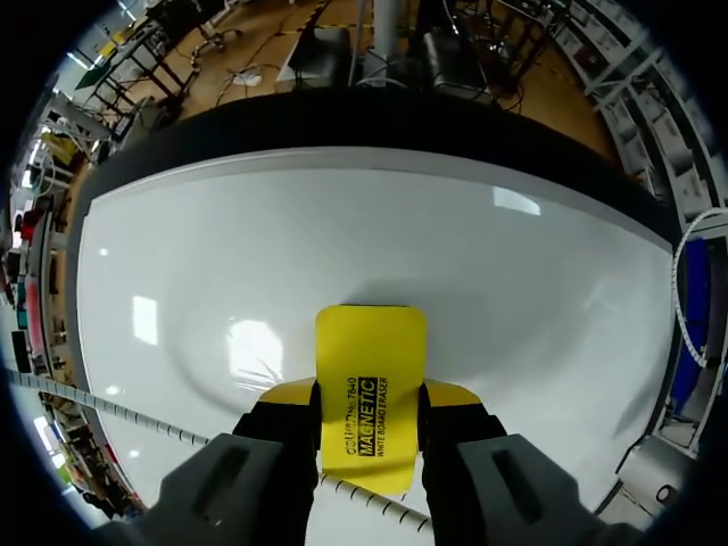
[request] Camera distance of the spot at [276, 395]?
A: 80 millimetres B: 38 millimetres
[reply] A: 80 millimetres
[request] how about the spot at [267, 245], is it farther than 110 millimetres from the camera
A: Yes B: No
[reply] A: Yes
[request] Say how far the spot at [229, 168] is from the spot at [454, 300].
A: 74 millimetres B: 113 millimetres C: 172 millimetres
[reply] C: 172 millimetres
